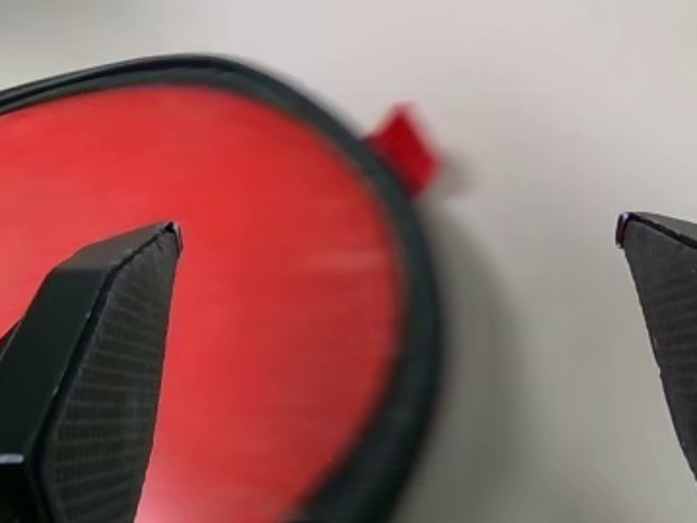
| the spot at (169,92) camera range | 23 centimeters |
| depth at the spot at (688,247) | 9 centimeters |
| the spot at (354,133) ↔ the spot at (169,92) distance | 6 centimeters |
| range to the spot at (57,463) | 6 centimeters |
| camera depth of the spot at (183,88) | 23 centimeters |
